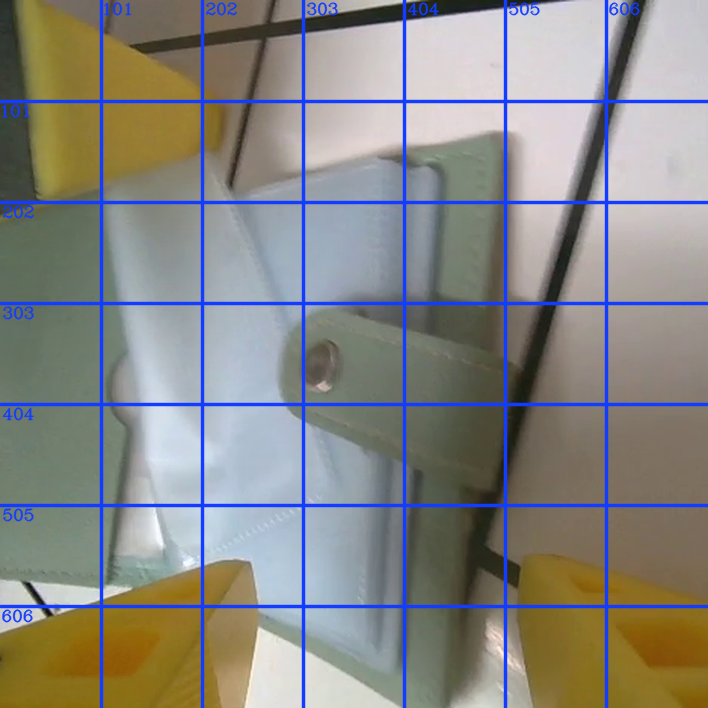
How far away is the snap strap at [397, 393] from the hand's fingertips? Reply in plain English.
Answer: The fingertips are 3.2 centimeters from the snap strap at [397, 393].
